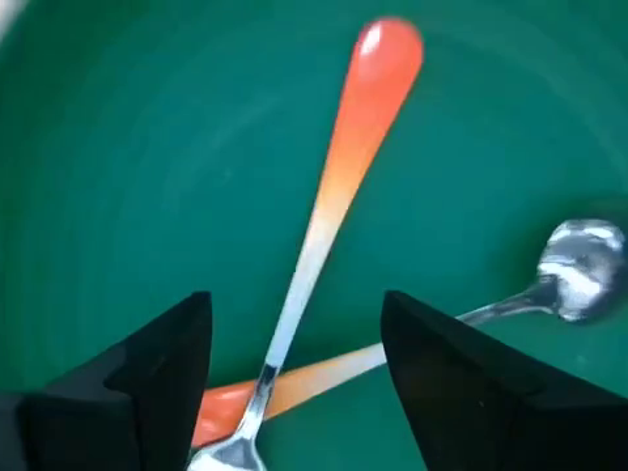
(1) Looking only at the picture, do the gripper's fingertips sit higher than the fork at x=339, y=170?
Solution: no
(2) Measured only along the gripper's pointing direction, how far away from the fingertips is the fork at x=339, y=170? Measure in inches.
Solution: approx. 1.3 inches
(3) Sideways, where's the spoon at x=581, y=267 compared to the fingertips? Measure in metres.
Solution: 0.080 metres to the right
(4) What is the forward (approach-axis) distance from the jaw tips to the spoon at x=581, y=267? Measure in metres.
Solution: approx. 0.013 metres
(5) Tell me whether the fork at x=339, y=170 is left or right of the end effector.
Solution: right
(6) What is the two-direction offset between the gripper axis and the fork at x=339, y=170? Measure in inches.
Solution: 0.5 inches to the right and 1.2 inches up
